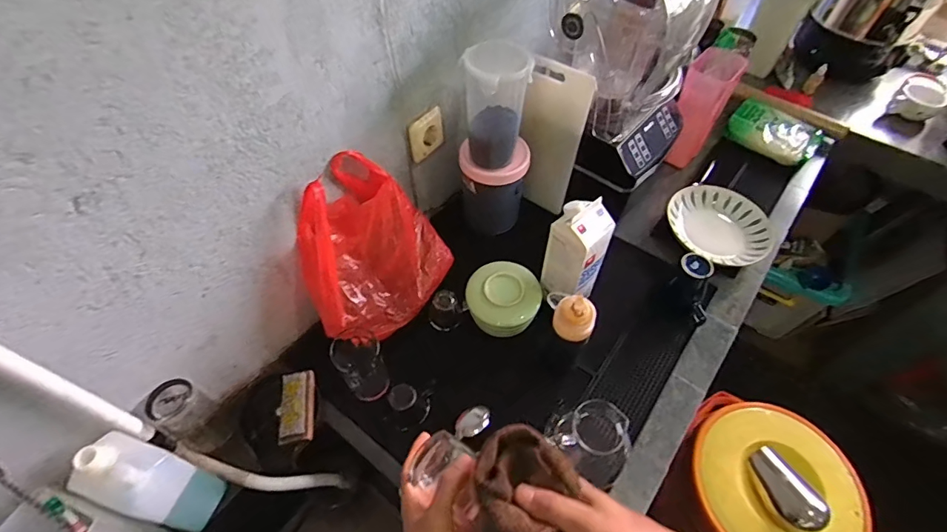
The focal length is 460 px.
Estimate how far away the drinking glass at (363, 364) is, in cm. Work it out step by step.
Opposite edges: (353, 337), (370, 401)
Physical size ≈ 10.5 cm
Size in the image = √((370 − 353)² + (401 − 337)²) = 66 px
Distance from the camera = focal length × physical size ÷ size in the image = 460 × 10.5 ÷ 66 = 73.2 cm
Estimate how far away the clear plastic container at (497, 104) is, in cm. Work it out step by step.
Opposite edges: (494, 40), (505, 167)
Physical size ≈ 21.2 cm
Size in the image = √((505 − 494)² + (167 − 40)²) = 127 px
Distance from the camera = focal length × physical size ÷ size in the image = 460 × 21.2 ÷ 127 = 76.8 cm
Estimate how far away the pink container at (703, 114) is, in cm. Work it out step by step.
Opposite edges: (729, 50), (665, 163)
Physical size ≈ 29.7 cm
Size in the image = √((729 − 665)² + (163 − 50)²) = 130 px
Distance from the camera = focal length × physical size ÷ size in the image = 460 × 29.7 ÷ 130 = 105.1 cm
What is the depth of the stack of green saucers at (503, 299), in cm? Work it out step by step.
Opposite edges: (465, 299), (543, 299)
Physical size ≈ 14.0 cm
Size in the image = 543 − 465 = 78 px
Distance from the camera = focal length × physical size ÷ size in the image = 460 × 14.0 ÷ 78 = 82.6 cm
